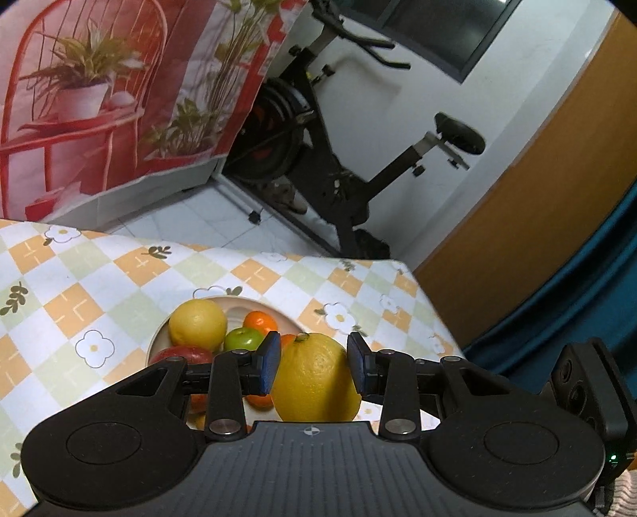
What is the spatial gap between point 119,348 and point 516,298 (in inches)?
36.70

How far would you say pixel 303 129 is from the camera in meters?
1.10

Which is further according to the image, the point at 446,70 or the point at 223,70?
the point at 446,70

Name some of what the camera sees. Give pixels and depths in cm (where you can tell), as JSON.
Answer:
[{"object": "checked cloth", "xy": [120, 271], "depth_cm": 29.1}, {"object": "red apple", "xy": [181, 354]}, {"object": "exercise bike", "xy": [331, 151]}, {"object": "green apple", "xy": [244, 338], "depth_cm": 26.3}, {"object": "large yellow lemon", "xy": [317, 380], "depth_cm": 13.8}]

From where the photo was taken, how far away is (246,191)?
1302 millimetres

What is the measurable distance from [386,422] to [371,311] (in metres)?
0.40

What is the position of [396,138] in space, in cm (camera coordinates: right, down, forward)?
(37.5, -59.1, 120.3)

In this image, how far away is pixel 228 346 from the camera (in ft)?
0.86

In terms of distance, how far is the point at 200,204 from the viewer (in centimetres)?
118.9

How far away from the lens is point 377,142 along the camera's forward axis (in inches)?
49.16

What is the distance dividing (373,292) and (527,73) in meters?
1.22

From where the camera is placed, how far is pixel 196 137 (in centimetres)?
91.2

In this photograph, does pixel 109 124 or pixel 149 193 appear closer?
pixel 109 124

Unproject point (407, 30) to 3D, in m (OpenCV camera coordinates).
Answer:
(0.453, -1.150, 1.022)

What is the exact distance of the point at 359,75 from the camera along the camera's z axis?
113.7 centimetres

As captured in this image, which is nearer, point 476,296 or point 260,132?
point 476,296

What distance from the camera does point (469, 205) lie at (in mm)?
1114

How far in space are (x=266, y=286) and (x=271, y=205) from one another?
1021 millimetres
